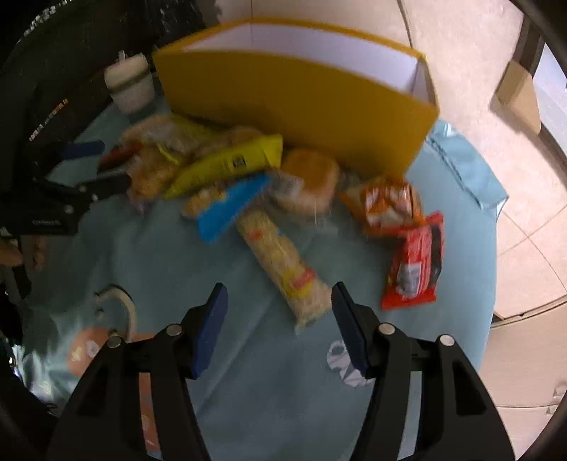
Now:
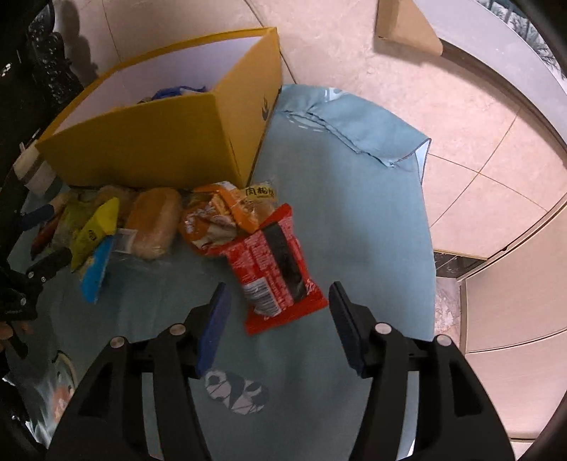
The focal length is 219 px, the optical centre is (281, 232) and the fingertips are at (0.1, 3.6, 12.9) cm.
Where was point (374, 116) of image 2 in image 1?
[477, 163]
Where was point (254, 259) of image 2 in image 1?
[420, 246]
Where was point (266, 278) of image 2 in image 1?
[421, 265]
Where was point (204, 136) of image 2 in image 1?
[400, 135]
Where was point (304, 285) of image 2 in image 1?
[435, 280]
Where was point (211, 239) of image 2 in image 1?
[382, 219]
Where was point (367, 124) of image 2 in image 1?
[472, 168]
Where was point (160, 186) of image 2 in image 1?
[318, 152]
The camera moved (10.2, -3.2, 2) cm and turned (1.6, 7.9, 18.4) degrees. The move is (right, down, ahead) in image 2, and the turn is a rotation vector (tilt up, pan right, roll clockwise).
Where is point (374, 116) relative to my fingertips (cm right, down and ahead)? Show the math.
In image 1: (477, 163)
Lens distortion: too large to triangulate
Depth ≈ 25.0 cm
Right of the camera ≈ 12.8 cm
Down from the camera ≈ -15.8 cm
From the fingertips = (right, down, depth) - fingertips = (12.8, -15.8, 25.0) - (0.1, 3.6, 12.9) = (12.7, -19.4, 12.1) cm
Between the fingers? no
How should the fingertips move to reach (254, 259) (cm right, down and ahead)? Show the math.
In image 1: (420, 246)
Lens distortion: too large to triangulate
Depth ≈ 13.6 cm
Right of the camera = (x - centre x) × depth / focal length = (254 - 281) × 13.6 / 219 = -1.7 cm
Down from the camera = (y - centre y) × depth / focal length = (259 - 232) × 13.6 / 219 = 1.7 cm
From the fingertips = (right, down, depth) - fingertips = (-1.7, 1.7, 13.6) - (0.1, 3.6, 12.9) = (-1.8, -1.9, 0.7) cm
Between the fingers? maybe
